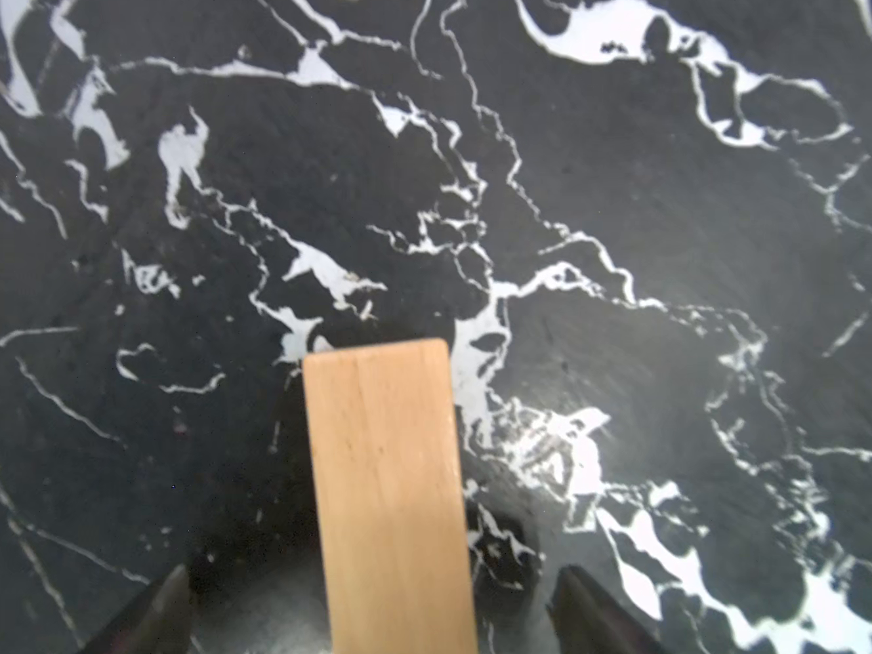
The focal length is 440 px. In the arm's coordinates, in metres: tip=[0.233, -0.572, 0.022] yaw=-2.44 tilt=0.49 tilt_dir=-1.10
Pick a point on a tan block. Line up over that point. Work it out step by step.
Tan block: pixel (391, 505)
Where the gripper would land: (380, 593)
Gap right in the picture ≈ 0.000 m
Gap up in the picture ≈ 0.021 m
Picture right, in the arm's axes = (cos(yaw), sin(yaw)) = (cos(-2.44), sin(-2.44)) = (-0.764, -0.645)
Picture up, in the arm's axes = (-sin(yaw), cos(yaw)) = (0.645, -0.764)
Move = gap right * picture right + gap up * picture up = 0.000 * (-0.764, -0.645) + 0.021 * (0.645, -0.764) = (0.014, -0.016) m
Goal = tip + move = (0.233, -0.572) + (0.014, -0.016) = (0.247, -0.588) m
Length of the move = sqrt(0.014^2 + (-0.016)^2) = 0.021 m
Lined up already (within 0.02 m)? 0.021 >= 0.02, so no
